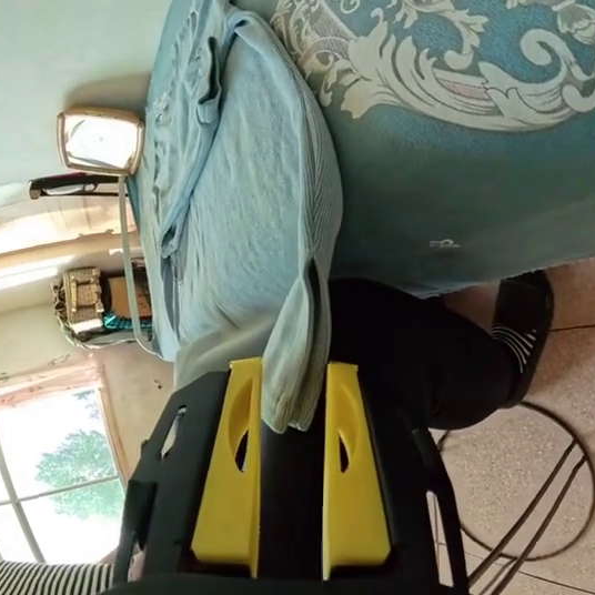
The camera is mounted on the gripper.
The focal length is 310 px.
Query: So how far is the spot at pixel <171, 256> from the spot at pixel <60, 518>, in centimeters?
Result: About 473 centimetres
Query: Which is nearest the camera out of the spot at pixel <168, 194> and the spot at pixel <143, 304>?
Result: The spot at pixel <168, 194>
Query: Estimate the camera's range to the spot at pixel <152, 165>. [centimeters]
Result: About 124 centimetres
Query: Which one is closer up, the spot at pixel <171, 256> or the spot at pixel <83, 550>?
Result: The spot at pixel <171, 256>
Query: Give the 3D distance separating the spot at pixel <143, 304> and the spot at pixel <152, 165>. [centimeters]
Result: About 241 centimetres
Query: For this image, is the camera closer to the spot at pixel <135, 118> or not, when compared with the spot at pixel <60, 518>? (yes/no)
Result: Yes
